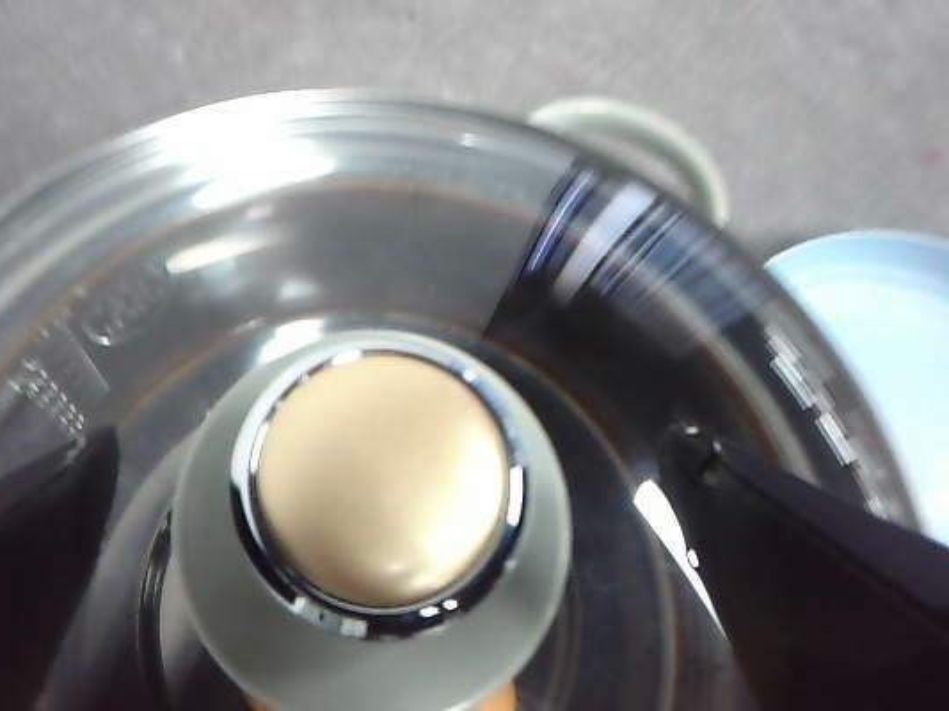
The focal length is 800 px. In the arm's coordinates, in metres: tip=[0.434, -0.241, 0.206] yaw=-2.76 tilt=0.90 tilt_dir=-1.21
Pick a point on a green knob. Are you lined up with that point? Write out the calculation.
Green knob: at (377, 503)
Going straight down, the gripper lands at: (393, 448)
Gap right in the picture ≈ -0.003 m
Gap up in the picture ≈ -0.010 m
Picture right, in the arm's axes = (cos(yaw), sin(yaw)) = (cos(-2.76), sin(-2.76)) = (-0.928, -0.372)
Picture up, in the arm's axes = (-sin(yaw), cos(yaw)) = (0.372, -0.928)
Move = gap right * picture right + gap up * picture up = -0.003 * (-0.928, -0.372) + (-0.010) * (0.372, -0.928) = (-0.001, 0.010) m
Goal = tip + move = (0.434, -0.241) + (-0.001, 0.010) = (0.433, -0.231) m
Distance to move = sqrt((-0.001)^2 + 0.010^2) = 0.010 m
Lined up (within 0.02 m)? 0.010 < 0.02, so yes
